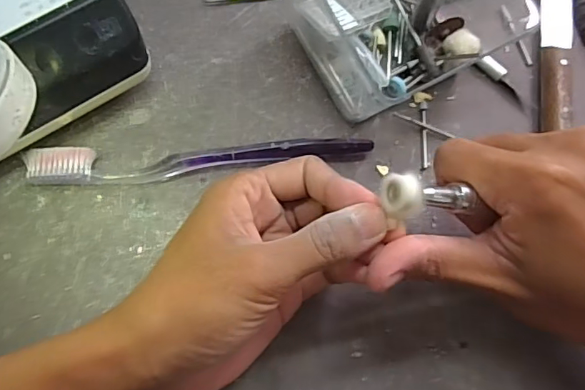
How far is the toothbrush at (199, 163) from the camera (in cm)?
28.4
